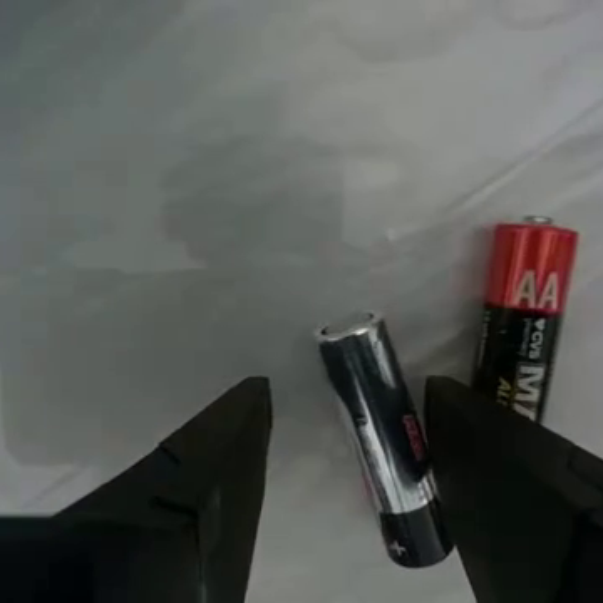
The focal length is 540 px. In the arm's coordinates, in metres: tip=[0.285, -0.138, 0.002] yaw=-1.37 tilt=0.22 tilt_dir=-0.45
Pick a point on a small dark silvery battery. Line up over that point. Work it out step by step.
Small dark silvery battery: at (387, 439)
Going straight down, the gripper lands at: (341, 400)
Error right in the image ≈ 0.006 m
Error up in the image ≈ -0.004 m
Image right, in the arm's axes = (cos(yaw), sin(yaw)) = (cos(-1.37), sin(-1.37)) = (0.199, -0.980)
Image up, in the arm's axes = (-sin(yaw), cos(yaw)) = (0.980, 0.199)
Move = error right * image right + error up * image up = 0.006 * (0.199, -0.980) + (-0.004) * (0.980, 0.199) = (-0.003, -0.007) m
New position = tip + move = (0.285, -0.138) + (-0.003, -0.007) = (0.282, -0.145) m
Length of the move = sqrt((-0.003)^2 + (-0.007)^2) = 0.008 m
Lined up to begin with (within 0.02 m)? 0.008 < 0.02, so yes
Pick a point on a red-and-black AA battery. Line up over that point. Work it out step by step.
Red-and-black AA battery: at (521, 319)
Going straight down, the gripper lands at: (341, 400)
Error right in the image ≈ 0.030 m
Error up in the image ≈ 0.018 m
Image right, in the arm's axes = (cos(yaw), sin(yaw)) = (cos(-1.37), sin(-1.37)) = (0.199, -0.980)
Image up, in the arm's axes = (-sin(yaw), cos(yaw)) = (0.980, 0.199)
Move = error right * image right + error up * image up = 0.030 * (0.199, -0.980) + 0.018 * (0.980, 0.199) = (0.024, -0.026) m
New position = tip + move = (0.285, -0.138) + (0.024, -0.026) = (0.309, -0.164) m
Length of the move = sqrt(0.024^2 + (-0.026)^2) = 0.035 m
Lined up to begin with (within 0.02 m)? 0.035 >= 0.02, so no
